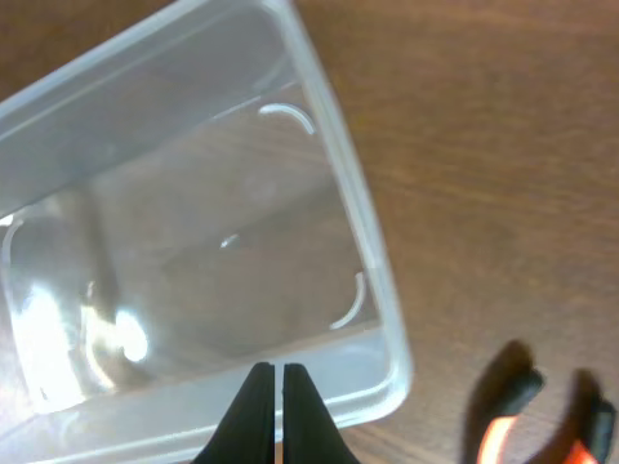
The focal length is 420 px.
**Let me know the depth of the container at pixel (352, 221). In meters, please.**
0.259

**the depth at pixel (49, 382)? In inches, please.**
12.5

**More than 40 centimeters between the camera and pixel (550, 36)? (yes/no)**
No.

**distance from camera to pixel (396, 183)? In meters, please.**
0.253

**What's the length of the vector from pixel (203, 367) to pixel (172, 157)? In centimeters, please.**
14.8

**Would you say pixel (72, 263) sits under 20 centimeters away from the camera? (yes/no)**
No.

